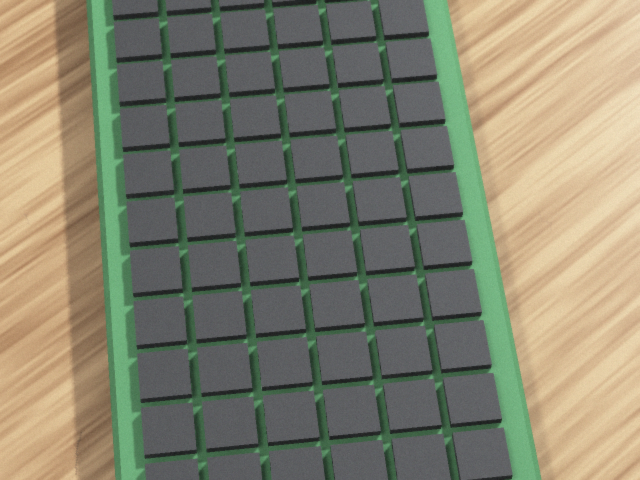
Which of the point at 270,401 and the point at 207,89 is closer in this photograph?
the point at 270,401

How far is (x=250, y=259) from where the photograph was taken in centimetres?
56.4

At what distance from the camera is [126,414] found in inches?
21.19

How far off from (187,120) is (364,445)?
0.135 meters

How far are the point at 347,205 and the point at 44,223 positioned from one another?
4.10 inches

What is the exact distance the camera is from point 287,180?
1.916ft

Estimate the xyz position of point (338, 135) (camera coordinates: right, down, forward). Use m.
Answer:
(0.006, -0.036, 0.594)

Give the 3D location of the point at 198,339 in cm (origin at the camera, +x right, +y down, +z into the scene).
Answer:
(-3.9, 3.2, 54.9)

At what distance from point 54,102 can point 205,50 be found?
5.8cm

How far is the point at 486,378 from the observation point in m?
0.543

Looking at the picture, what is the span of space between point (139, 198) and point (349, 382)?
0.320ft

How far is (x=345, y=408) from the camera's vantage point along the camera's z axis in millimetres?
537

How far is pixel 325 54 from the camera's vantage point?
0.612 m

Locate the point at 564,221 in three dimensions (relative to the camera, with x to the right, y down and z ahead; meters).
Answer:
(0.084, -0.006, 0.594)

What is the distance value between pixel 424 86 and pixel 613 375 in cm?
12.0

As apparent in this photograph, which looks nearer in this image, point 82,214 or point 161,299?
point 161,299

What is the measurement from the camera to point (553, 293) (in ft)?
1.900

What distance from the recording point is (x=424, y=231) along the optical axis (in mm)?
571

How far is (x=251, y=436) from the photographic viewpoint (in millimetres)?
532

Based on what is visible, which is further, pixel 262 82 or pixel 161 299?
pixel 262 82

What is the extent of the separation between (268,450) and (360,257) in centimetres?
7.5
